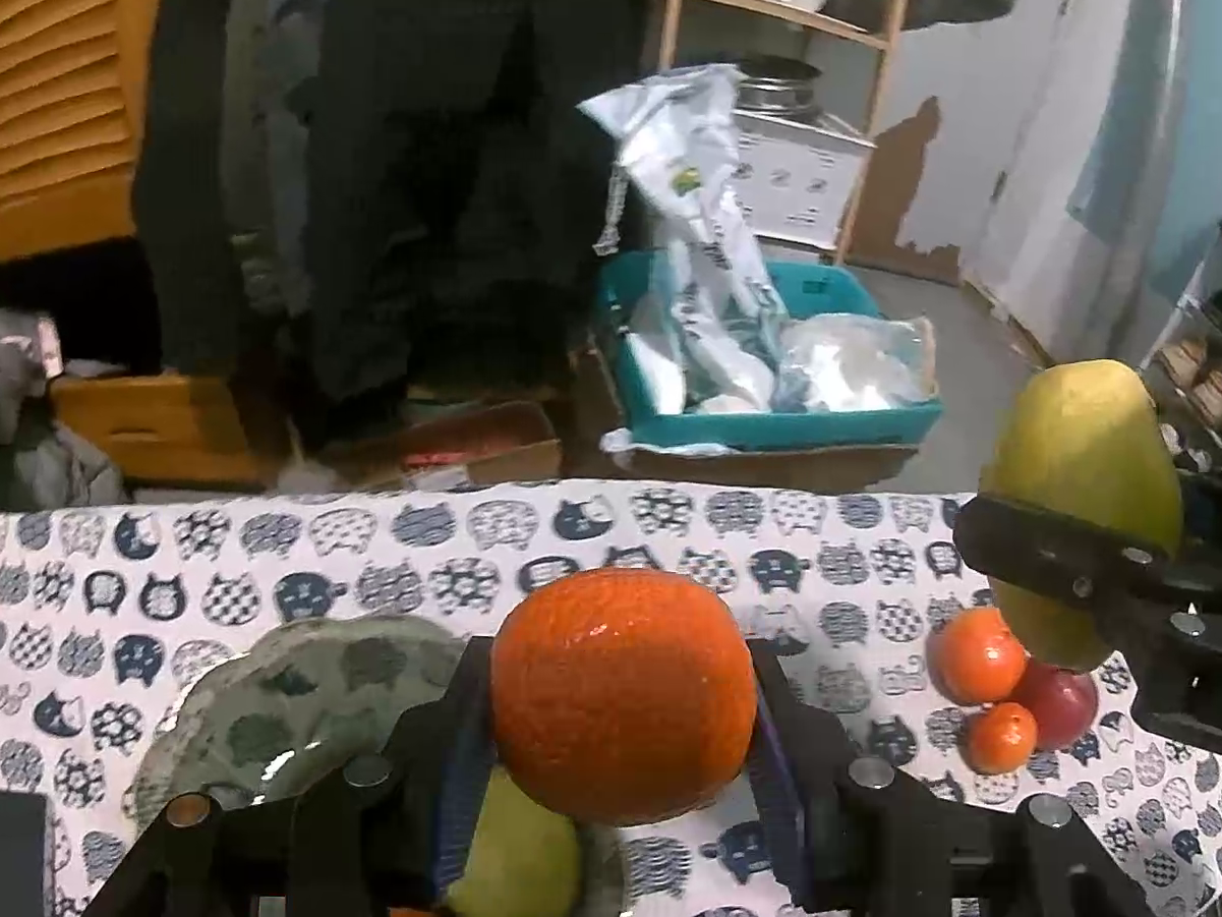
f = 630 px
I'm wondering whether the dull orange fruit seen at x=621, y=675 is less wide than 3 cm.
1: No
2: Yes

1

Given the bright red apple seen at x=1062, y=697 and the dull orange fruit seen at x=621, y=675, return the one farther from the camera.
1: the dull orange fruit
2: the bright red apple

2

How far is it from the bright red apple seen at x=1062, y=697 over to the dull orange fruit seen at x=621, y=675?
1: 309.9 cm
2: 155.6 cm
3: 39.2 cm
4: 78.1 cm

3

